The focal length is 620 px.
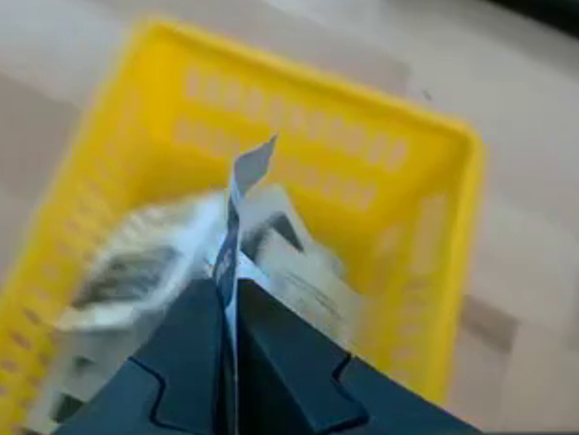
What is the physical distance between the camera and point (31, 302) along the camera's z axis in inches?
6.12

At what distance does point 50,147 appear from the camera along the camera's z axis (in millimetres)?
224

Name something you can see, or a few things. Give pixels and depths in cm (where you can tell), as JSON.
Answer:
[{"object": "bin", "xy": [139, 295], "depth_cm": 16.8}, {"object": "thin packet", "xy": [234, 209]}]

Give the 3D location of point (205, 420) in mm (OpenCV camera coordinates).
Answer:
(-8, 20, 62)

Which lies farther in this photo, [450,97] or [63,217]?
[450,97]

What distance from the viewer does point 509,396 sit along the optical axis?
0.233 metres

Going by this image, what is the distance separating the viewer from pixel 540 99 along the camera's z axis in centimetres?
28.8

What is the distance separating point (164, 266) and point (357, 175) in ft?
0.269

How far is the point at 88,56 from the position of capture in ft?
0.794

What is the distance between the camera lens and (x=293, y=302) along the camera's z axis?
196 millimetres

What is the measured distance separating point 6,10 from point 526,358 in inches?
9.56

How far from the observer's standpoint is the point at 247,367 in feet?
0.288

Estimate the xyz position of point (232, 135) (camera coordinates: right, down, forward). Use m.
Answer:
(-0.021, -0.029, 0.217)

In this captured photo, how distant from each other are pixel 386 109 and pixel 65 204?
101mm

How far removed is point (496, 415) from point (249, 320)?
16.7 cm

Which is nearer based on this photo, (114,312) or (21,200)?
(114,312)

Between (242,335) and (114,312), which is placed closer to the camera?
(242,335)

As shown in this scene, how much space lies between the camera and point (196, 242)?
0.176 metres
